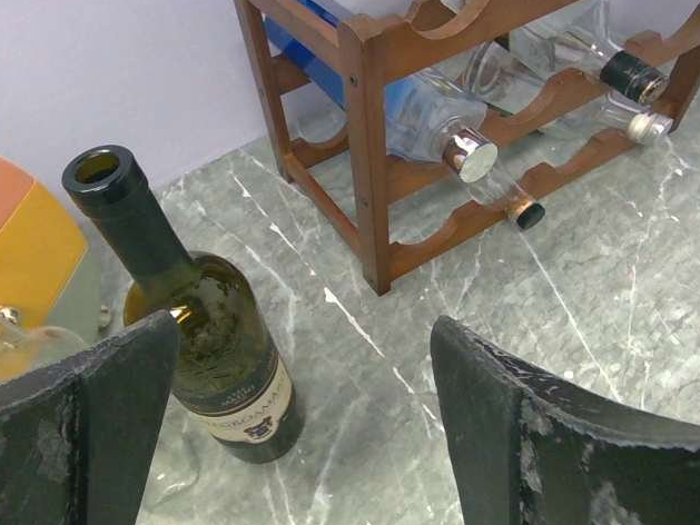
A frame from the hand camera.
- the surface at <415, 53> z-depth: 31.3 cm
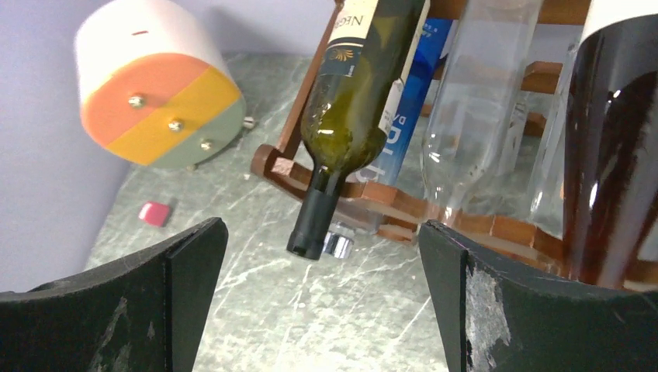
- the surface at <162, 160> z-depth: 60.5 cm
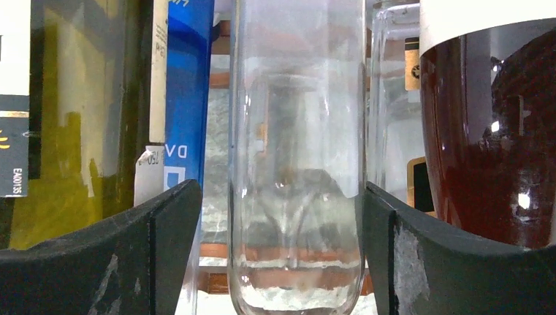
- the surface at <353, 47> z-depth: 12.2 cm
